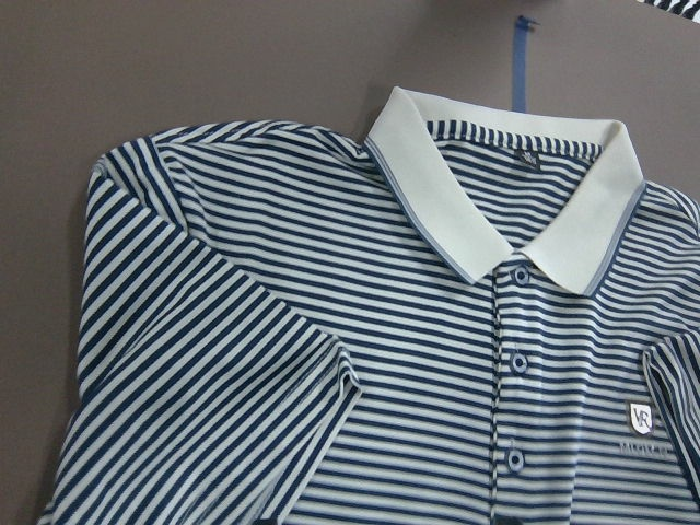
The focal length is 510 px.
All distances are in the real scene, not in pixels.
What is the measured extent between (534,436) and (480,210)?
131mm

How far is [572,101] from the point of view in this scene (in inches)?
13.83

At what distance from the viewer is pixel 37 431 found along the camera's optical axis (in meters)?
0.209

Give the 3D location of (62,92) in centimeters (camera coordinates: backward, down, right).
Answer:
(-24.8, -8.5, -14.1)

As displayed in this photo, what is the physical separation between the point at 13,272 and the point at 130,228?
53mm

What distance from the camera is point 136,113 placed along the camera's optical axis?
25.6cm

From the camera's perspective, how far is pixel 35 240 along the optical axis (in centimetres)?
22.8

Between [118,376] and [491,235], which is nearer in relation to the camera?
[118,376]

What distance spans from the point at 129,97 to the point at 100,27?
1.67 inches

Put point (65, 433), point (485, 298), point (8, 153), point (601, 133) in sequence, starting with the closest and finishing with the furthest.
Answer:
point (65, 433) < point (8, 153) < point (485, 298) < point (601, 133)

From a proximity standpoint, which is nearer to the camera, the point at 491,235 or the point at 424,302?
the point at 424,302

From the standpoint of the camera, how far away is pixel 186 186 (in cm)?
24.5

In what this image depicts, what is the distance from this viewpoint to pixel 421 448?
249 millimetres

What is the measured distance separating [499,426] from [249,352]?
13.4cm

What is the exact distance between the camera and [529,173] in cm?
31.9

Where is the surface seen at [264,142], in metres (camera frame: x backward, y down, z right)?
(-0.266, -0.064, -0.045)

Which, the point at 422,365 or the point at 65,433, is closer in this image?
the point at 65,433

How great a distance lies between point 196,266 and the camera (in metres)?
0.238

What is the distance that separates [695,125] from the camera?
0.383 meters

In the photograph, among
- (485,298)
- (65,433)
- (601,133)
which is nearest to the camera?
(65,433)

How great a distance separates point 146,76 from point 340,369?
18.0cm

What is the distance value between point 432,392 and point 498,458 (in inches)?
1.87

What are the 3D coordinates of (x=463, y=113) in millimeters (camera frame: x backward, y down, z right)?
(-311, -93, 69)
